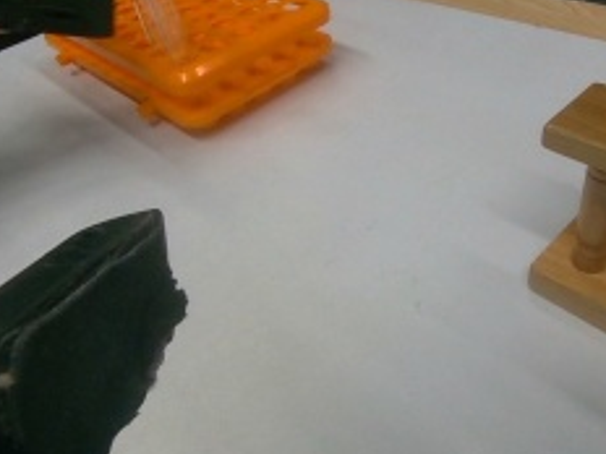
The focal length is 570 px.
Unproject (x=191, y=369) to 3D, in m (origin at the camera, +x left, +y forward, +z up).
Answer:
(0.044, 0.245, -0.058)

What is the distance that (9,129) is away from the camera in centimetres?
43.0

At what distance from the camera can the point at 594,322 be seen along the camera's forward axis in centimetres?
21.1

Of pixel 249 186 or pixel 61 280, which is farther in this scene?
pixel 249 186

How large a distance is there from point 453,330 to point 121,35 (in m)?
0.302

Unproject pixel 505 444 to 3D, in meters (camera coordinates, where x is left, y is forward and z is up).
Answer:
(-0.070, 0.190, -0.075)

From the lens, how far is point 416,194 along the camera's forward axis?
0.953 feet

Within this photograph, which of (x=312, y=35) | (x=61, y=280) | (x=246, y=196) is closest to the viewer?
(x=61, y=280)

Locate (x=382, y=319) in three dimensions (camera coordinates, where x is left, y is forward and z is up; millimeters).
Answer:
(-34, 239, -39)

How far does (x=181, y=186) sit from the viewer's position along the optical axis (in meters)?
0.338

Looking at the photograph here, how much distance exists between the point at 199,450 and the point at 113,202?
0.170 m

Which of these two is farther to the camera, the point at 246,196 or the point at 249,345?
the point at 246,196

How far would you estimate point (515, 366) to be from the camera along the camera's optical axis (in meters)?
0.209

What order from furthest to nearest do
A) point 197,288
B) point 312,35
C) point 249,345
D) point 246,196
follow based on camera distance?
point 312,35 > point 246,196 > point 197,288 > point 249,345

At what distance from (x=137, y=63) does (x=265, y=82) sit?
0.255 ft

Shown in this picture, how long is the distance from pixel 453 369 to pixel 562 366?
41 mm

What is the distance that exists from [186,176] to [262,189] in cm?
5.2

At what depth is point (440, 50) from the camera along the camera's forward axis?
1.296ft

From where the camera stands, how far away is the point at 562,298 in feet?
0.712

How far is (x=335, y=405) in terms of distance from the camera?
0.217 metres

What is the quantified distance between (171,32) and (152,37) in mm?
18

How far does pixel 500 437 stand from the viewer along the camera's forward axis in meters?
0.193

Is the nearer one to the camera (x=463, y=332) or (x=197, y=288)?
(x=463, y=332)
